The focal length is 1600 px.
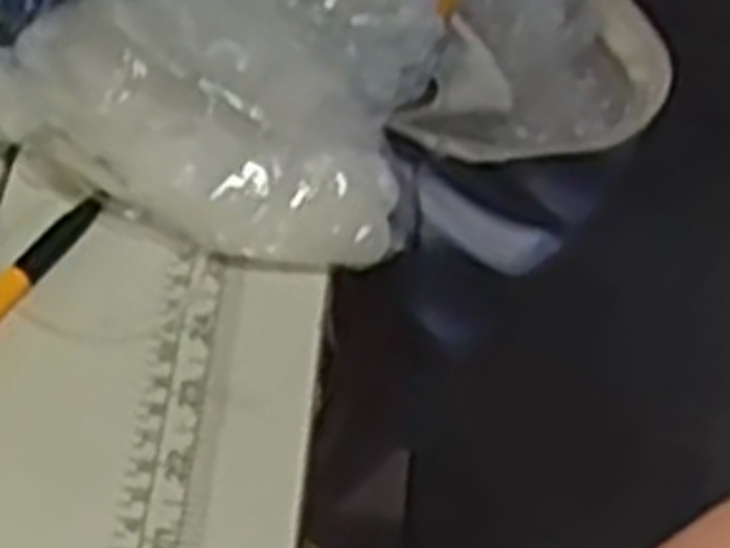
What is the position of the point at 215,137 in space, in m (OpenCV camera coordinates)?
(-0.048, -0.044, 0.516)

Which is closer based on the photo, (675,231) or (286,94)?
(286,94)

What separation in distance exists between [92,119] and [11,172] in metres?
0.039

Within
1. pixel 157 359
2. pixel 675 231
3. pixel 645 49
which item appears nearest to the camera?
pixel 157 359

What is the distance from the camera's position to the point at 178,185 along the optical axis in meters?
0.523

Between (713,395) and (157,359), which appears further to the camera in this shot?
(713,395)

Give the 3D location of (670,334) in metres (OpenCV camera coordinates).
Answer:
(0.298, 0.059, 1.568)

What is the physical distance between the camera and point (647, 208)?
1.532 meters

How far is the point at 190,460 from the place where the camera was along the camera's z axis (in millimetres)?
485

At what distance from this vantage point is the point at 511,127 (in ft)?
2.021

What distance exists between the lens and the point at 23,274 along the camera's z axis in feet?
1.670

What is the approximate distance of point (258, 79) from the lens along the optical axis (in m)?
0.502

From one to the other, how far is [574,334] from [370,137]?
40.66 inches

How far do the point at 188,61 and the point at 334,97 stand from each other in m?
0.049

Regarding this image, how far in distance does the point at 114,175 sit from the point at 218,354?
75 millimetres

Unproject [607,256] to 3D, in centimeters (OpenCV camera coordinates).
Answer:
(23.1, -1.7, 152.3)

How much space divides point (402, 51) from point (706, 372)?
3.761 feet

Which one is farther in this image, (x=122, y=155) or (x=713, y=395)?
(x=713, y=395)

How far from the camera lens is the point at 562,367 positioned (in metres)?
1.555

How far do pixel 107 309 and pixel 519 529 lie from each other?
1.157 meters

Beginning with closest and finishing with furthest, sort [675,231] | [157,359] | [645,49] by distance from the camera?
[157,359]
[645,49]
[675,231]

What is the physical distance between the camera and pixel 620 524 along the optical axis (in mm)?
1657

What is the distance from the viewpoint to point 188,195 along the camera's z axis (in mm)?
522
